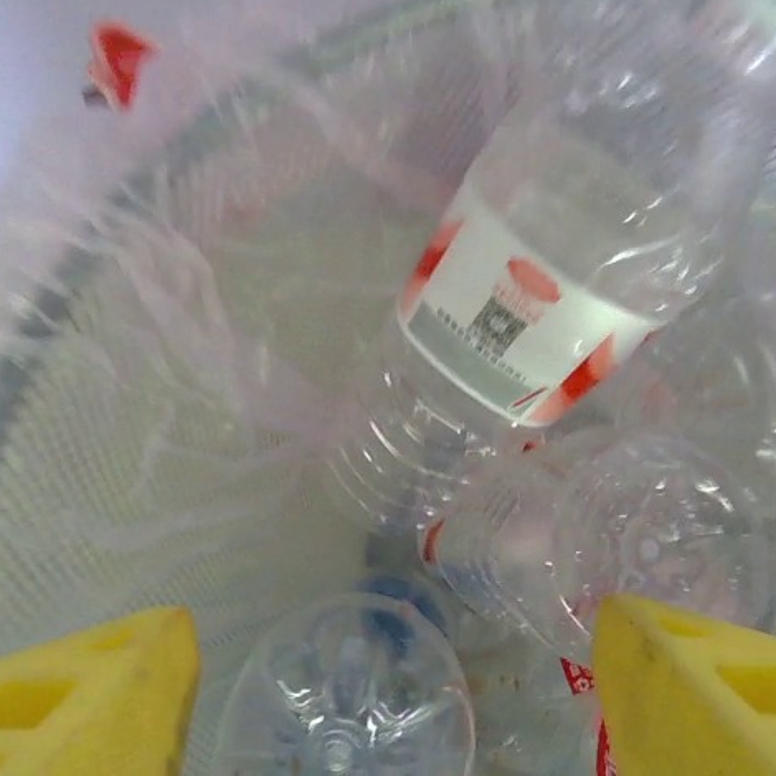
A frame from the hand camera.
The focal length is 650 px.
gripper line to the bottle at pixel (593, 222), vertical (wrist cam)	up: 4.5 cm
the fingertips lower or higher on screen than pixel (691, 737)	higher
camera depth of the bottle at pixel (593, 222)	13.8 cm
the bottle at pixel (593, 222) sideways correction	right: 4.3 cm
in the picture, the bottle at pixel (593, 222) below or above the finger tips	above
